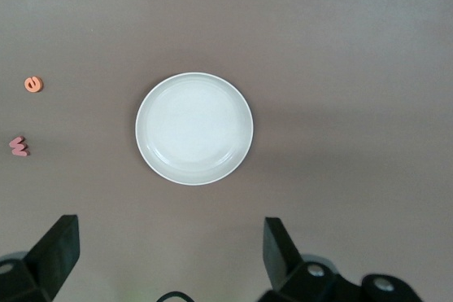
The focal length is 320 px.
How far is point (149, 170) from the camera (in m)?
0.57
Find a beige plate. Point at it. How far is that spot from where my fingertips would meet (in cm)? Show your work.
Where the fingertips would meet: pixel (174, 224), depth ≈ 16.4 cm
Beige plate: pixel (194, 128), depth ≈ 54.9 cm
Forward = object depth - fingertip depth = 54.9 - 16.4 = 38.5 cm
Right of the fingertips ≈ 1.1 cm
Down from the fingertips ≈ -2.7 cm
Distance = √(forward² + right² + down²) = √(38.5² + 1.1² + (-2.7)²) = 38.6 cm
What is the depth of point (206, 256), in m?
0.61
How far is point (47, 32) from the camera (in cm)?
50.9
